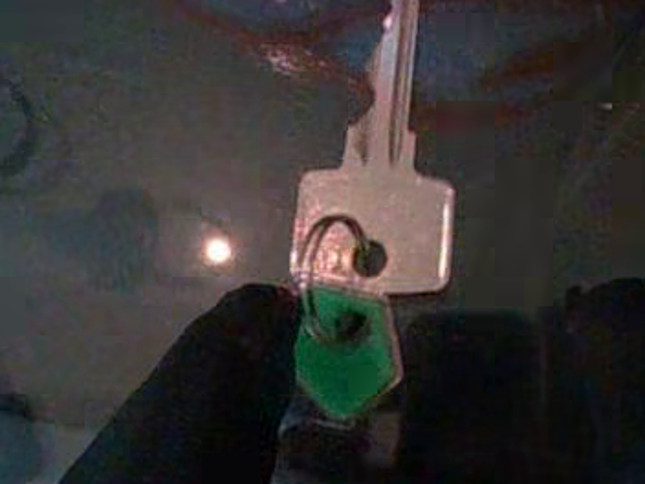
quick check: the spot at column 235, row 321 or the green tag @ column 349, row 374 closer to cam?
the spot at column 235, row 321
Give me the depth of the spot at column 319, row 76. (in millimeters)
131 millimeters
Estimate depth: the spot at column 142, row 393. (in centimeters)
7.8 centimeters
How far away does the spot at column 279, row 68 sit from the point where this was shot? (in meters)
0.133 meters
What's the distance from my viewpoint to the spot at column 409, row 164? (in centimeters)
12.2 centimeters
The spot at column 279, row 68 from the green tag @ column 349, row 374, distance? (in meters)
0.056 meters
